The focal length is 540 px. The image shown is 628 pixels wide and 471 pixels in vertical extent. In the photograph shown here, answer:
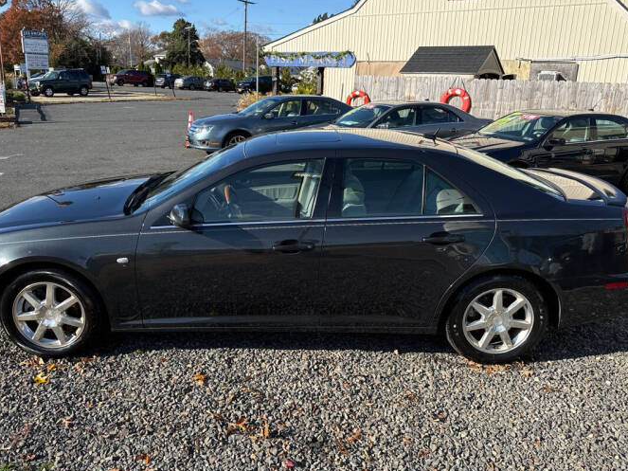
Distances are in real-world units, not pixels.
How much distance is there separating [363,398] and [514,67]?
20219mm

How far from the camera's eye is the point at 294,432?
124 inches

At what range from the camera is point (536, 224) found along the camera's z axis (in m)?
3.73

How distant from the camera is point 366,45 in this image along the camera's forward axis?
945 inches

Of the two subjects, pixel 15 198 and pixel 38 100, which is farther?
pixel 38 100

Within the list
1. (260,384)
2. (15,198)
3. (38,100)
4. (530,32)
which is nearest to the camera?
(260,384)

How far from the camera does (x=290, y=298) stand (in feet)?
12.2

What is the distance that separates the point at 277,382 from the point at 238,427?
0.52 metres

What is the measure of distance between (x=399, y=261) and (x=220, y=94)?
50492 mm

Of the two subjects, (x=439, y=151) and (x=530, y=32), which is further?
(x=530, y=32)

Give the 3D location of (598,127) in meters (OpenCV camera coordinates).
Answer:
(5.05, -1.92, 9.68)

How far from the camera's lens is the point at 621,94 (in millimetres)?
12713

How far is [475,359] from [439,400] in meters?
0.58

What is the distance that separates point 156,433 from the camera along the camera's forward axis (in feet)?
10.1

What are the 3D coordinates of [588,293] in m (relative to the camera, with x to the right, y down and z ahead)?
(1.92, 0.40, 3.83)

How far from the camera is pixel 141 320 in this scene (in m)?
3.74

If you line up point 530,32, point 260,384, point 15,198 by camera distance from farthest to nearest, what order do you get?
point 530,32 > point 15,198 > point 260,384

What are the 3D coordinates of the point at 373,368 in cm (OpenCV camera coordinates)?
(42, 94, 384)

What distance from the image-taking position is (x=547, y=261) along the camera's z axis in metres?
3.73

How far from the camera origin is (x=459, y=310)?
3.82 metres

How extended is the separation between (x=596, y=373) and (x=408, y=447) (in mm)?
1677

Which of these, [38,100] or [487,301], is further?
[38,100]

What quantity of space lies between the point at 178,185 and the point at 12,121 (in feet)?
65.0
